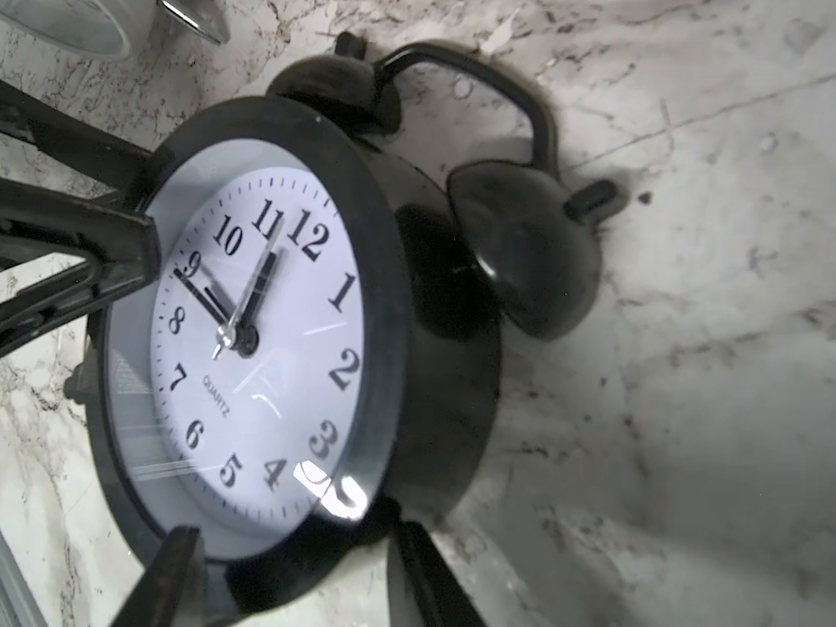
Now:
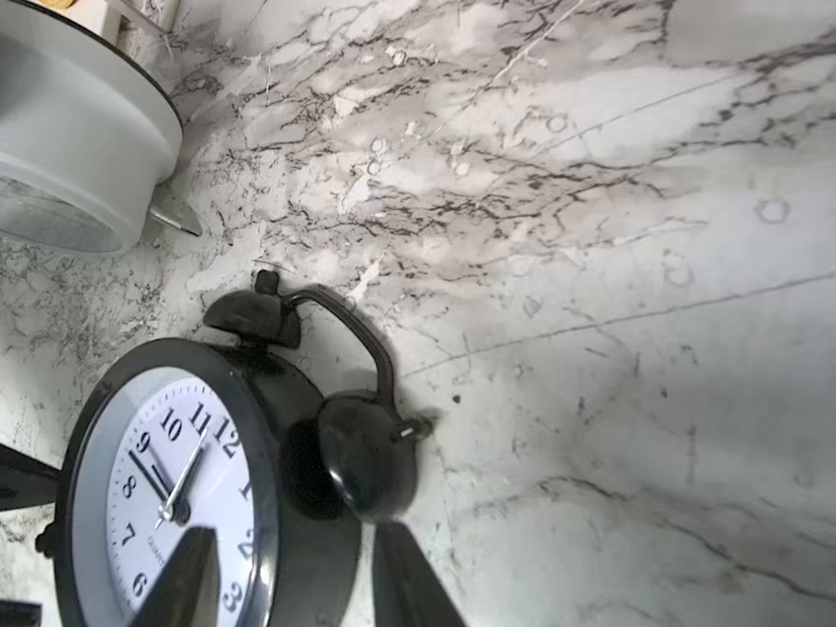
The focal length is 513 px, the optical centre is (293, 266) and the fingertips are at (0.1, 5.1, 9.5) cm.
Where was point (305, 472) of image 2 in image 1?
[422, 274]
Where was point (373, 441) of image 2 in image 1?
[535, 222]
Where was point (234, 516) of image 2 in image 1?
[321, 337]
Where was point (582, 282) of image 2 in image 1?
out of view
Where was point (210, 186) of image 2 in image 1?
out of view
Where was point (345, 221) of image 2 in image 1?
out of view
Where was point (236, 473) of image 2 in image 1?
[324, 278]
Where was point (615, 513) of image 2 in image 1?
out of view
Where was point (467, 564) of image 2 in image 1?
[654, 434]
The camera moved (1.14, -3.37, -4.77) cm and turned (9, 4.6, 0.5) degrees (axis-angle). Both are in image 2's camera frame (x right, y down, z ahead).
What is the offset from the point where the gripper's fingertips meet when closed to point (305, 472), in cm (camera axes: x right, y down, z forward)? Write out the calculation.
Match in image 1: (422, 274)
Lens distortion: small, but non-square pixels can throw off triangulation
Estimated depth: about 14.6 cm
Right of the camera: about 0.3 cm
Down from the camera: about 5.5 cm
Offset = (right, down, depth) - fingertips = (0.3, 5.5, 14.6) - (0.1, 5.1, 9.5) = (0.2, 0.4, 5.1) cm
Would the fingertips close on that exact spot? no
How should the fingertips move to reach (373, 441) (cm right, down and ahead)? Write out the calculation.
Match in image 1: (535, 222)
Lens distortion: small, but non-square pixels can throw off triangulation
Estimated depth: about 14.7 cm
Right of the camera: about 2.3 cm
Down from the camera: about 4.7 cm
Offset = (right, down, depth) - fingertips = (2.3, 4.7, 14.7) - (0.1, 5.1, 9.5) = (2.2, -0.4, 5.2) cm
Would the fingertips close on that exact spot? no
